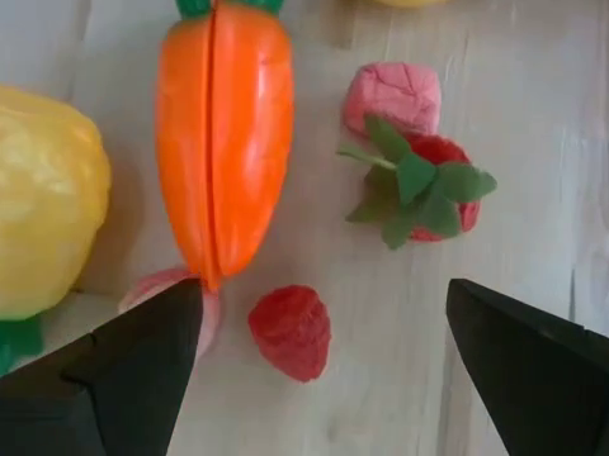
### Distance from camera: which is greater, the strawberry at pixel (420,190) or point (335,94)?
point (335,94)

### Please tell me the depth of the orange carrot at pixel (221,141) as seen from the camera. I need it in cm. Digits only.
9.4

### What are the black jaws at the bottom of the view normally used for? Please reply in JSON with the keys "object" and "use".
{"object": "black gripper jaws", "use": "grasping and picking up objects"}

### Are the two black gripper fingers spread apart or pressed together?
spread apart

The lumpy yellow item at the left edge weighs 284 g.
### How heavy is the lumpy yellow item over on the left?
The lumpy yellow item weighs 284 g.

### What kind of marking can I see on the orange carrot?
A dark line like a seam runs lengthwise down the carrot.

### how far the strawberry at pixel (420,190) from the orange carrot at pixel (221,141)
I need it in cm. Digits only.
5.3

